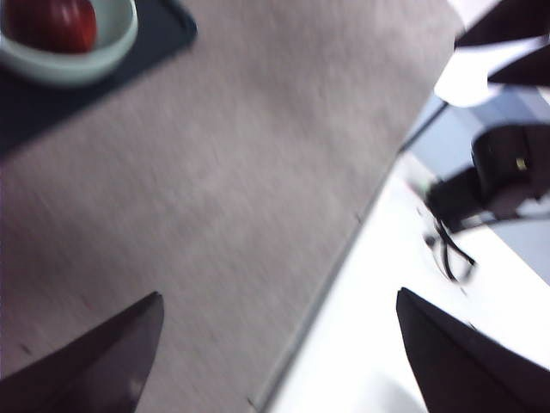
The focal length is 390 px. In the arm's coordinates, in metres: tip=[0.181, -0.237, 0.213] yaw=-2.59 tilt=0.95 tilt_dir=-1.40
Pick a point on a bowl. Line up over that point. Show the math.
Bowl: pixel (46, 68)
Spot straight below the gripper: (157, 369)
Gap right in the image ≈ -0.115 m
Gap up in the image ≈ 0.188 m
Image right, in the arm's axes = (cos(yaw), sin(yaw)) = (cos(-2.59), sin(-2.59)) = (-0.852, -0.524)
Image up, in the arm's axes = (-sin(yaw), cos(yaw)) = (0.524, -0.852)
Move = gap right * image right + gap up * image up = -0.115 * (-0.852, -0.524) + 0.188 * (0.524, -0.852) = (0.196, -0.100) m
Target = tip + move = (0.181, -0.237) + (0.196, -0.100) = (0.377, -0.337) m
Length of the move = sqrt(0.196^2 + (-0.100)^2) = 0.220 m
Already lined up (within 0.02 m)? 0.220 >= 0.02, so no
